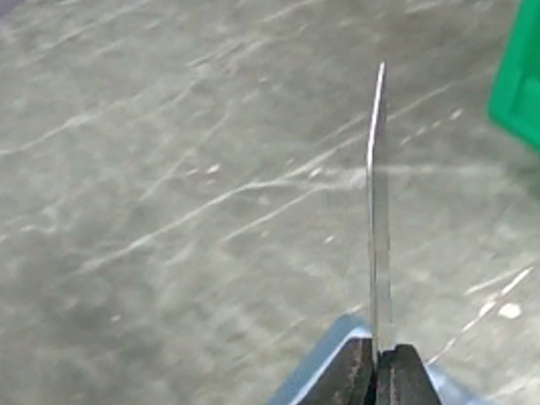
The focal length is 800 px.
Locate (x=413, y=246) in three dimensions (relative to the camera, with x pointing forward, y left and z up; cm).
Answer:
(38.2, -7.0, -2.1)

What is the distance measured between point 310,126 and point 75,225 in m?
0.151

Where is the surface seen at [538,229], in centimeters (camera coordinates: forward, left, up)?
(35.7, -12.5, -1.2)

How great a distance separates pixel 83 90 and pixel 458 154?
11.35 inches

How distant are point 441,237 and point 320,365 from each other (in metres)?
0.084

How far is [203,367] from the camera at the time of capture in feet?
1.278

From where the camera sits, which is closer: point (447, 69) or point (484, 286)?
point (484, 286)

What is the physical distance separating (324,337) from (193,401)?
0.069 meters

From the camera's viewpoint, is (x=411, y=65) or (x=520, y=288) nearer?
(x=520, y=288)

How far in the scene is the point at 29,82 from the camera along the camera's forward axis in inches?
24.36

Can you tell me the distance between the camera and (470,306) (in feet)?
1.140

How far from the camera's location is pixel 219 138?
0.492 m

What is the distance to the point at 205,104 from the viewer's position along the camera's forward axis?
20.41 inches

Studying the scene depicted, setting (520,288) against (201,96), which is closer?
(520,288)

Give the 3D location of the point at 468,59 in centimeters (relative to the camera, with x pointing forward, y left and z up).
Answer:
(44.8, -11.3, 8.1)

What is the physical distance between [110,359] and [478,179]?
20.7cm

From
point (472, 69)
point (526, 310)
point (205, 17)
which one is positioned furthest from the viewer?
point (205, 17)

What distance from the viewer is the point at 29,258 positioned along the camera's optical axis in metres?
0.495

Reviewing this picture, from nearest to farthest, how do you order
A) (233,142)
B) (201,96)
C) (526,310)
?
(526,310) < (233,142) < (201,96)

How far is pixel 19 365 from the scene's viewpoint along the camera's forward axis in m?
0.443

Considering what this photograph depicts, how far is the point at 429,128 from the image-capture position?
426 mm

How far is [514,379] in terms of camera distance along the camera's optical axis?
31.6cm

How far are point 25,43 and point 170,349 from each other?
34.4cm
